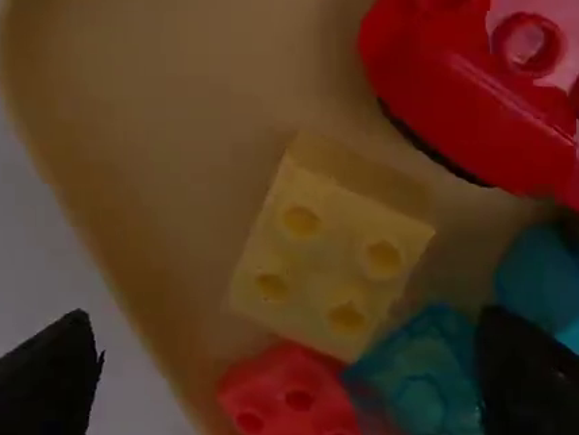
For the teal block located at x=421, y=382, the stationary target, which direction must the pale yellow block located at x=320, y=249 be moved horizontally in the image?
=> Right.
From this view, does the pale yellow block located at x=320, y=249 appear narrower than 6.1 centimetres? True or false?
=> True.
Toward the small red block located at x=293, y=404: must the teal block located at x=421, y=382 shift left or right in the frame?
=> Left.
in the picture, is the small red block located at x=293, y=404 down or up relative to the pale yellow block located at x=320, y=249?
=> Down.
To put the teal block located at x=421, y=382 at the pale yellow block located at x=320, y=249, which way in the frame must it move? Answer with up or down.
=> Up.
